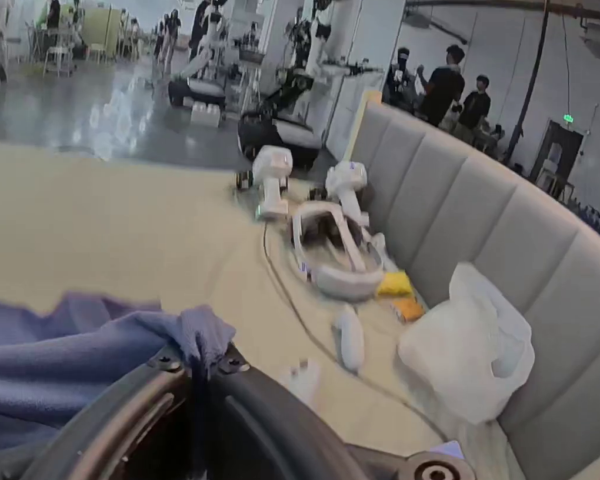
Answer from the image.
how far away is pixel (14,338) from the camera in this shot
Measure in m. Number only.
0.34
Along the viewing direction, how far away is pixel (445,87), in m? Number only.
3.73
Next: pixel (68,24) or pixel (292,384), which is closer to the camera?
pixel (292,384)
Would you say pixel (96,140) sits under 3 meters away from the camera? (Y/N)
Y.
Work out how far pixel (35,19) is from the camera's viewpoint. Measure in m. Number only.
3.85
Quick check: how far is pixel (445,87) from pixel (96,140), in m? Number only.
3.95
